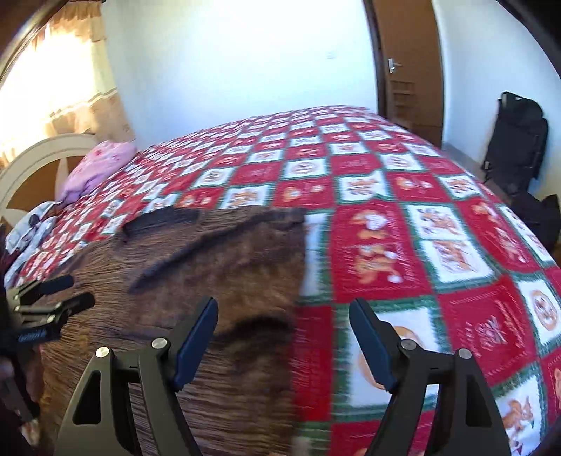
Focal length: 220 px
camera-to-point at column 133, row 231 distance (inches)	12.3
the point at column 234, row 278 camera depth (inches)	8.1
depth difference (the point at column 436, row 190 farther than the point at column 399, row 265) (inches)	3.2
the bedspread seen at column 421, row 228 camera range (inches)	8.6
depth at the point at column 305, row 382 (inches)	5.1
range to the point at column 140, row 254 (inches)	10.5
depth at the point at column 127, row 172 (inches)	32.4
